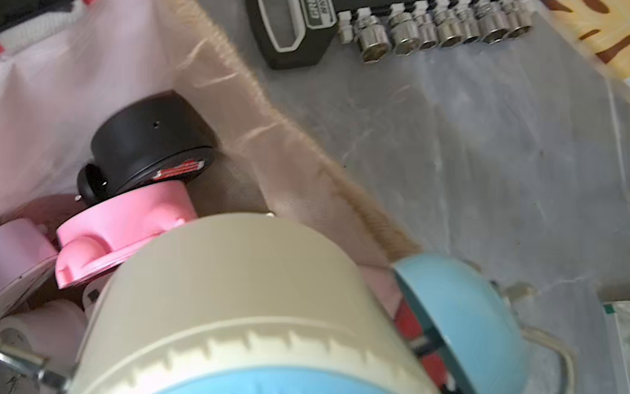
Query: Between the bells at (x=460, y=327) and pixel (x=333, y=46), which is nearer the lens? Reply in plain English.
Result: The bells at (x=460, y=327), it seems.
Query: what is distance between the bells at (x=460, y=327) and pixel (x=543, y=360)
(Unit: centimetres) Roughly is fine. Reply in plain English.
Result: Roughly 42 cm.
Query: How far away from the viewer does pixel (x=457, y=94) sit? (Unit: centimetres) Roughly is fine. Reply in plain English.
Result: That's 47 cm.
